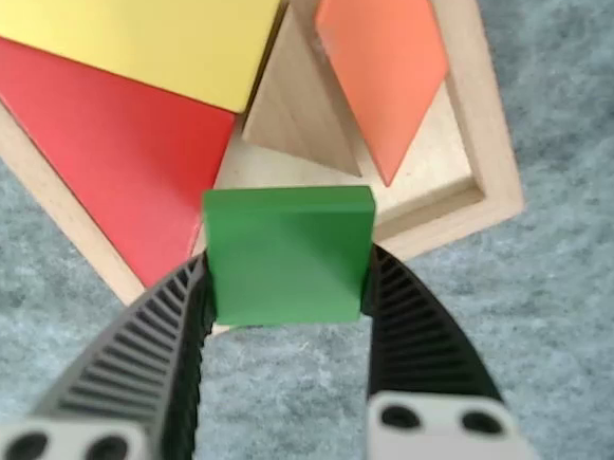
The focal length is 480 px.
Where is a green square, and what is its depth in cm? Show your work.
Pixel: (287, 257)
Edges: (208, 258), (370, 253)
Size in pixels = sqrt((370 - 208)**2 + (258 - 253)**2) = 162 px
True size ~ 3.7 cm
Depth = focal length * true size / size in pixels = 480 * 3.7 / 162 = 11.0 cm
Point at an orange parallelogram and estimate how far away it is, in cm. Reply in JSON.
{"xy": [380, 48], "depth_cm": 11.2}
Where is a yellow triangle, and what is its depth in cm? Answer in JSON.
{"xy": [144, 16], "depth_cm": 10.5}
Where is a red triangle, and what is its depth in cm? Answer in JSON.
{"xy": [101, 154], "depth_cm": 12.3}
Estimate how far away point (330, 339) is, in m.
0.168
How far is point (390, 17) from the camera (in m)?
0.108
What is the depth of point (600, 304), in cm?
16.6
